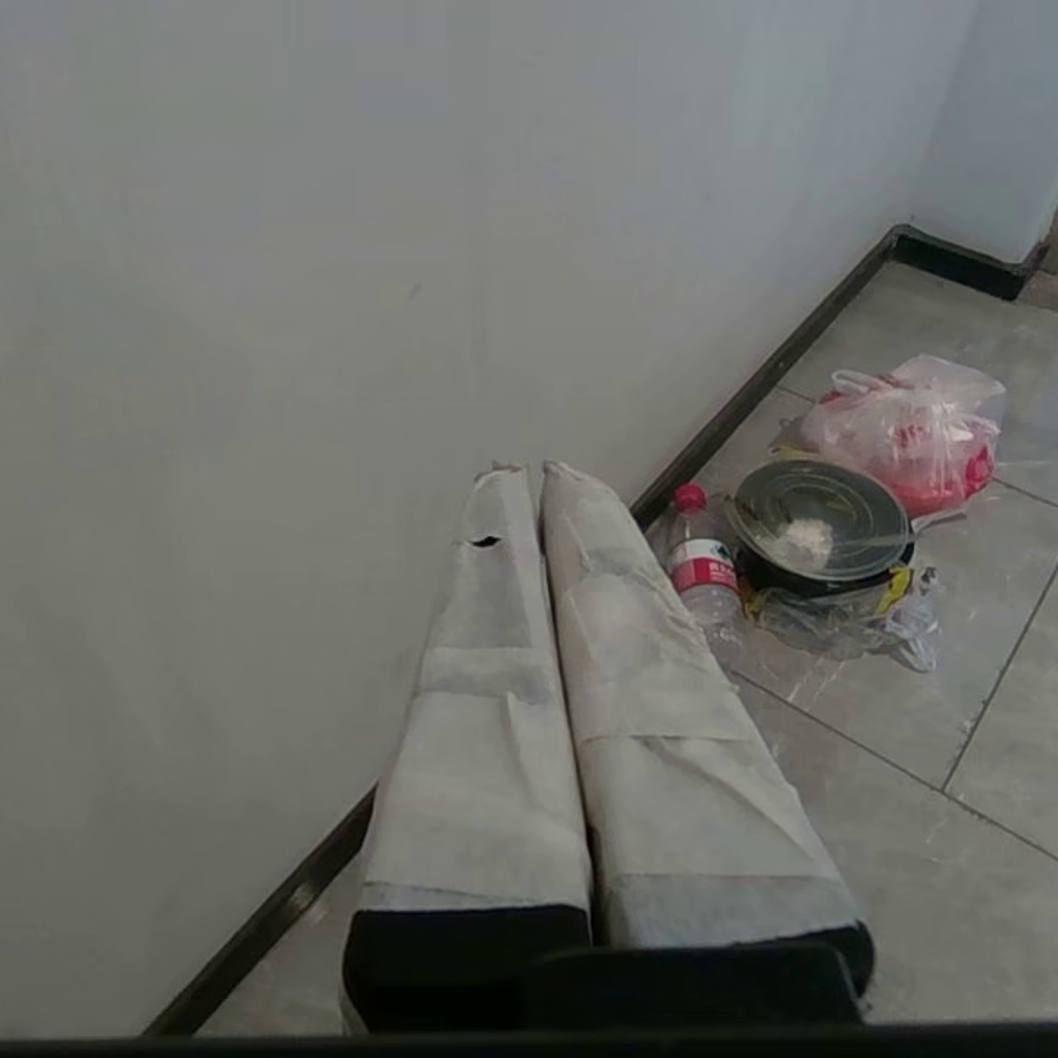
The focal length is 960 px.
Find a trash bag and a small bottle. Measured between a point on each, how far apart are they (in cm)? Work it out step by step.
Trash bag: pixel (902, 428), depth ≈ 99.7 cm
Small bottle: pixel (701, 567), depth ≈ 93.4 cm
Gap in the image plane ≈ 27.0 cm
Depth gap = 99.7 - 93.4 = 6.3 cm
Total distance = √(gap in the image plane² + depth gap²) = √(27.0² + 6.3²) = 27.7 cm
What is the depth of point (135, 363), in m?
0.404
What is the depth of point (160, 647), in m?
0.503
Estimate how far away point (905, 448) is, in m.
0.994
